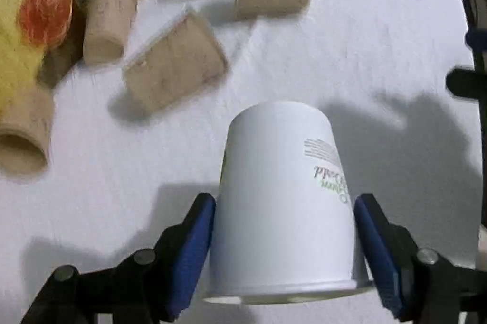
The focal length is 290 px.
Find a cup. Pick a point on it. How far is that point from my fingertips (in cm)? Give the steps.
Where the fingertips would meet: at (282, 200), depth ≈ 13.1 cm
Cup: at (285, 240), depth ≈ 8.4 cm
Ahead = object depth - fingertip depth = 8.4 - 13.1 = -4.7 cm
Right of the fingertips ≈ 0.1 cm
Down from the fingertips ≈ 0.0 cm
Distance = √(ahead² + right² + down²) = √((-4.7)² + 0.1² + 0.0²) = 4.7 cm
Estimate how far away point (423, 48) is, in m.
0.30
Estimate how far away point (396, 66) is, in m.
0.29
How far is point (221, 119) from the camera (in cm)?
25.5
